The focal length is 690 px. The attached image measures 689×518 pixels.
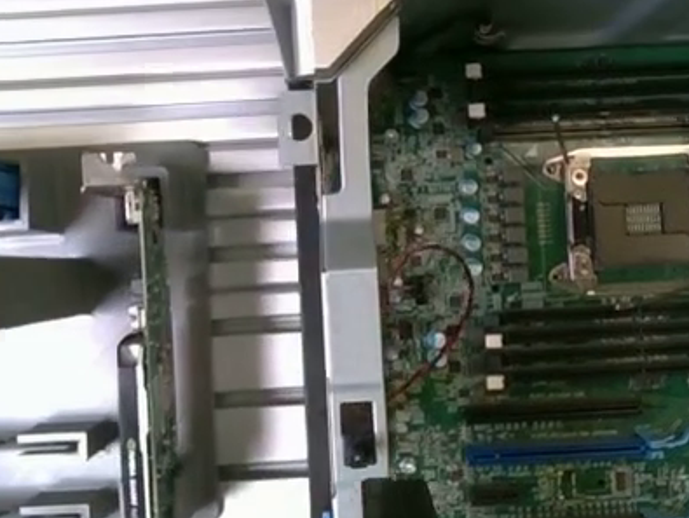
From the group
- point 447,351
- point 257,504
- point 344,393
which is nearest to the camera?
point 344,393

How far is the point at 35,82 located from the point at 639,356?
1.181 ft

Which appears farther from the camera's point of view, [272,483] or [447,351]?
[272,483]

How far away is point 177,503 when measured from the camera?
333mm

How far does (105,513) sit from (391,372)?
16.8 cm

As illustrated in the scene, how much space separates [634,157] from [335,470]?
24.8cm

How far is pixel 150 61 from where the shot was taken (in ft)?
1.245

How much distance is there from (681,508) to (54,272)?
0.336m

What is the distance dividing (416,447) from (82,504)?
171 millimetres

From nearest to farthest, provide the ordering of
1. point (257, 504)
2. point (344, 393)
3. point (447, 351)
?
point (344, 393)
point (447, 351)
point (257, 504)

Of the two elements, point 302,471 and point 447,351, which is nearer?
point 447,351

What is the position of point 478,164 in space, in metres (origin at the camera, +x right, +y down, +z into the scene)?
(0.071, -0.050, 0.361)

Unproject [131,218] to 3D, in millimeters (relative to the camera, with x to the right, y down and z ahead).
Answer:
(-91, -17, 293)

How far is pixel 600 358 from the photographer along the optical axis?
35.8 centimetres

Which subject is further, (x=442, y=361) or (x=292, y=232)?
(x=292, y=232)

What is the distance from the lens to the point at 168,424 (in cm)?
33.1

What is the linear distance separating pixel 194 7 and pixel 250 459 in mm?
253

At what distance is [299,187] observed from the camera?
36.6 cm

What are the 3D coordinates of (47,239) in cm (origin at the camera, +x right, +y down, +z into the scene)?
(-16.0, -1.0, 36.8)

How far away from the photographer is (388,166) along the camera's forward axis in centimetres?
36.1

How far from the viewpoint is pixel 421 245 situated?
0.360 metres

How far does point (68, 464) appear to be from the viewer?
1.200 feet

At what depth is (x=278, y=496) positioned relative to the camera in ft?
1.233
